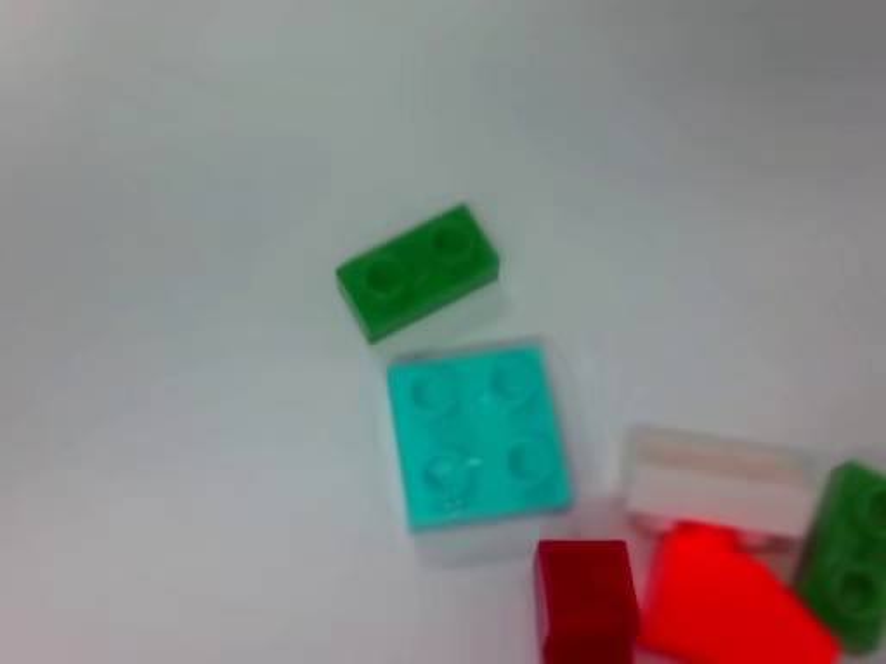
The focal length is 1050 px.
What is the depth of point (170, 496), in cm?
21.1
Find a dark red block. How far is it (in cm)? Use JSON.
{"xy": [583, 602], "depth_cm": 18.0}
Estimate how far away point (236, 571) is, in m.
0.205
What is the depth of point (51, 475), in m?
0.214
